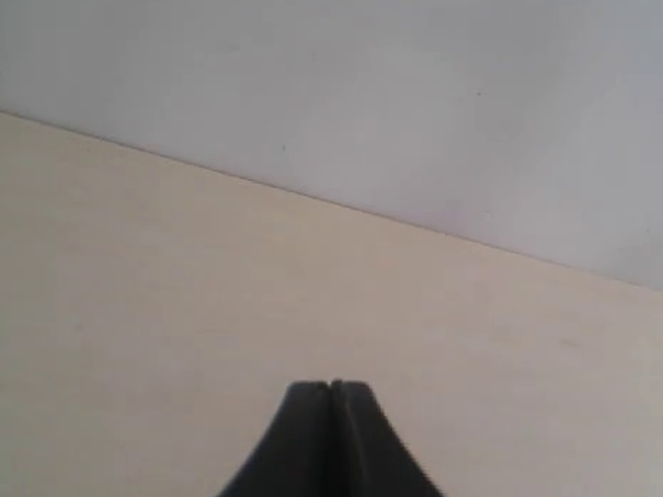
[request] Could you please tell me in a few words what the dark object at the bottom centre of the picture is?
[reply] The gripper's dark fingers
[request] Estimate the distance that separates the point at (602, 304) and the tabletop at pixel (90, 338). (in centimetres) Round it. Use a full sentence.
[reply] A straight line from the point at (602, 304) to the tabletop at pixel (90, 338) would be 58 cm long.
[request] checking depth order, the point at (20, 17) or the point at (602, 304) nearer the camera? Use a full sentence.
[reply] Of the point at (20, 17) and the point at (602, 304), the shallower in depth is the point at (20, 17).
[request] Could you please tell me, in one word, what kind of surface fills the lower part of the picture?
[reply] Tabletop
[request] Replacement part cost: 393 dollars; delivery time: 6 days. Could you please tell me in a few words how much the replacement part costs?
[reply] 393 dollars
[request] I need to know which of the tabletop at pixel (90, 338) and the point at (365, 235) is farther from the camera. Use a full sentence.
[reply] Looking at the tabletop at pixel (90, 338) and the point at (365, 235), the one further back is the point at (365, 235).
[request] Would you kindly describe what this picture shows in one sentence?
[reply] A dark gripper points towards an empty, pale beige surface, with a plain light grey area beyond its edge.
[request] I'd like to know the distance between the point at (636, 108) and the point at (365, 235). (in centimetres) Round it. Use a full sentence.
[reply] The point at (365, 235) lies at a distance from the point at (636, 108) of about 29 cm.
